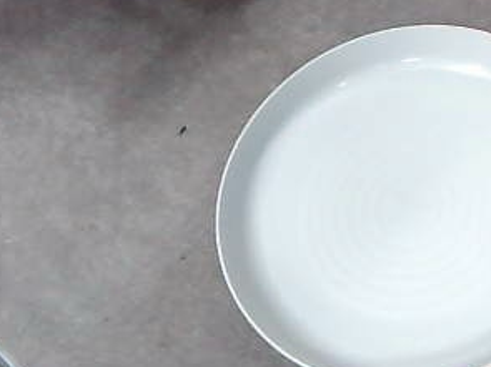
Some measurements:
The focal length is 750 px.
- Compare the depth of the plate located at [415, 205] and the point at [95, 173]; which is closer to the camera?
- the plate located at [415, 205]
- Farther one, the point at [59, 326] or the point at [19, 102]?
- the point at [19, 102]
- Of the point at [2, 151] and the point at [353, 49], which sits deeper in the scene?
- the point at [2, 151]
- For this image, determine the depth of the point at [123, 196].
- approx. 427 millimetres
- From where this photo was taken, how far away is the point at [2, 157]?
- approx. 473 millimetres
